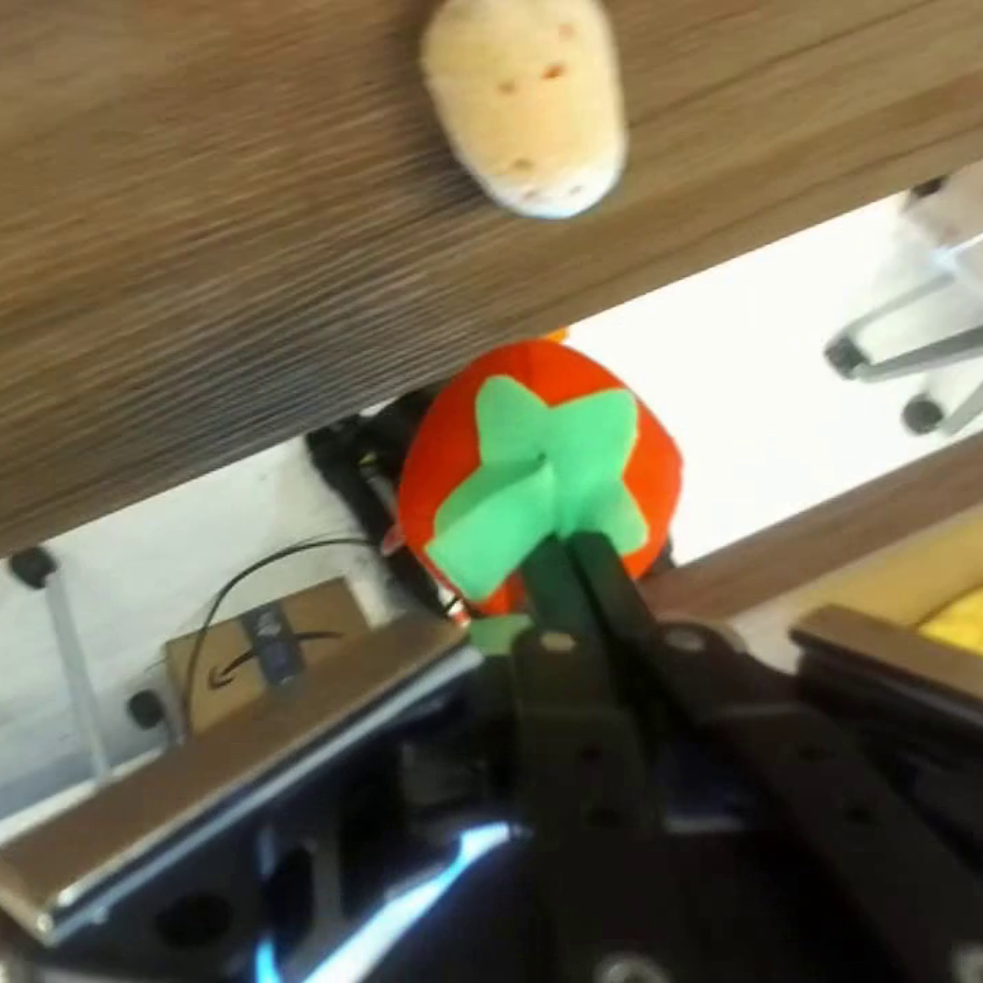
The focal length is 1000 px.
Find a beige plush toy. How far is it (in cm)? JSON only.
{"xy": [518, 52], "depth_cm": 19.7}
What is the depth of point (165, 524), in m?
1.276
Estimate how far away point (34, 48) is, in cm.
18.7
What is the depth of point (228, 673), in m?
1.473
